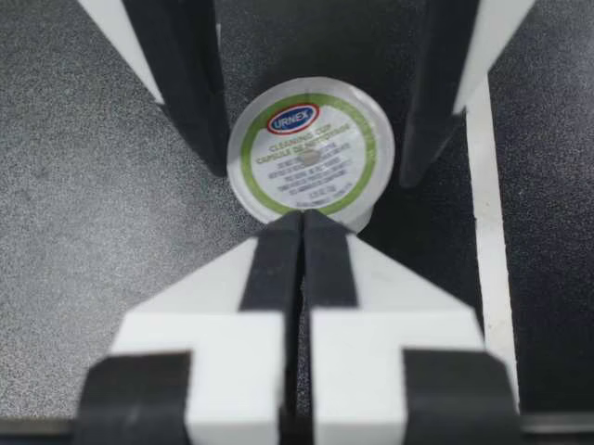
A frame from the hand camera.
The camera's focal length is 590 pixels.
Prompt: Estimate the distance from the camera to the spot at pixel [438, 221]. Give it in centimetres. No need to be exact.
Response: Estimated at 20 cm.

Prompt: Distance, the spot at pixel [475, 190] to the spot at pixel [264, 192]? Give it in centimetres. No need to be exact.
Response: ~8 cm

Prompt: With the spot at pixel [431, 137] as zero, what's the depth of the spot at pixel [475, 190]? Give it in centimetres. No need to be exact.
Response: About 7 cm further away.

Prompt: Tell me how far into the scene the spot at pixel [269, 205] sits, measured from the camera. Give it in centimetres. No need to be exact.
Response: 18 cm or so.

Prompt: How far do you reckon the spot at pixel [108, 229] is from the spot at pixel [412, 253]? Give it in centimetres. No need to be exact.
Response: Around 11 cm.

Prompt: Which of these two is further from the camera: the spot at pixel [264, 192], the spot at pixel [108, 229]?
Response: The spot at pixel [108, 229], it's more distant.

